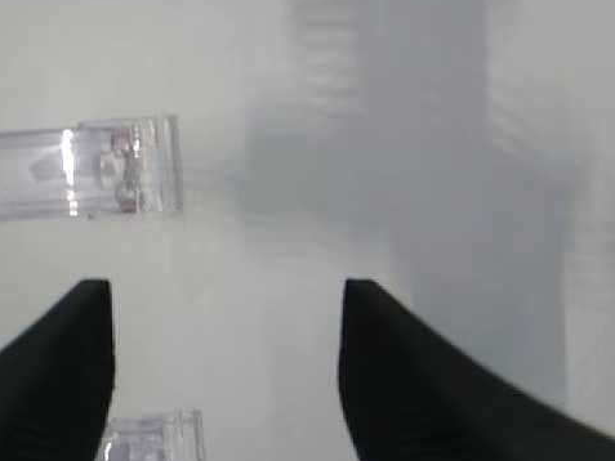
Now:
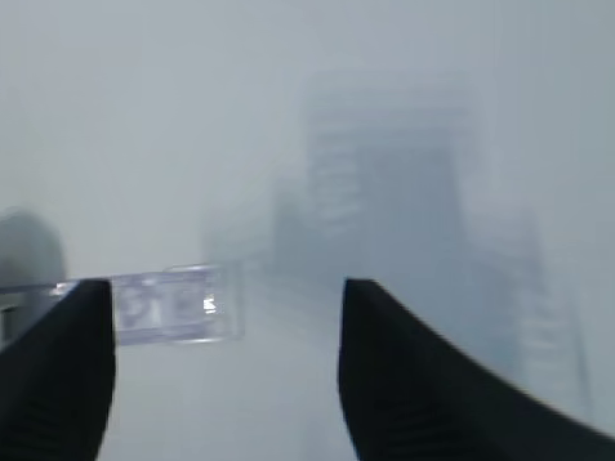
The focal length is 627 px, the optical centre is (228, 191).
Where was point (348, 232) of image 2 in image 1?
out of view
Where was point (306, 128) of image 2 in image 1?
out of view
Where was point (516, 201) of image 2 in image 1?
out of view
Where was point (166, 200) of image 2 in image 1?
out of view
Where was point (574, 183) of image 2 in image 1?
out of view
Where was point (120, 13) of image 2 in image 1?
out of view
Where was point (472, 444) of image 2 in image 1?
on the gripper
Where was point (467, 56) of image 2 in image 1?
out of view
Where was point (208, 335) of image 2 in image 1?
out of view
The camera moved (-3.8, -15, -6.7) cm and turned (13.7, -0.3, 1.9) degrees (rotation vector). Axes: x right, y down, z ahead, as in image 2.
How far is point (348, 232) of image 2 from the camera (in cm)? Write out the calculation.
Match in image 1: out of view, so can't triangulate
Estimated depth ≈ 32.2 cm
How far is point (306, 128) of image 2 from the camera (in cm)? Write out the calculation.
Match in image 1: out of view, so can't triangulate
Estimated depth ≈ 32.4 cm
